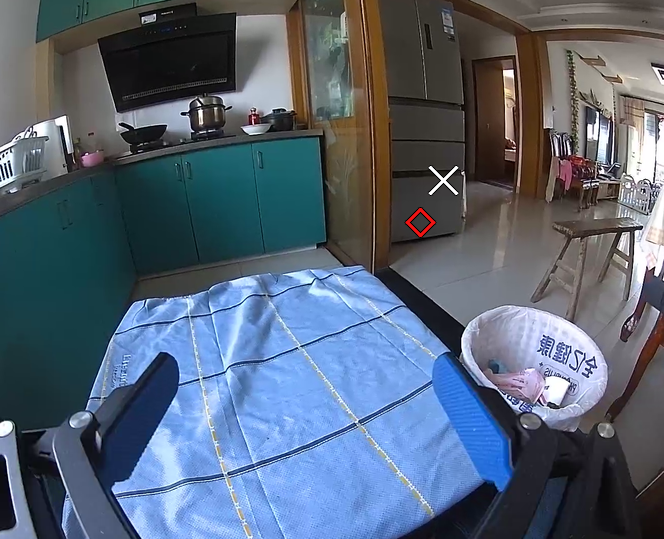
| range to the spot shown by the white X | 206 cm |
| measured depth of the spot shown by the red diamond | 212 cm |
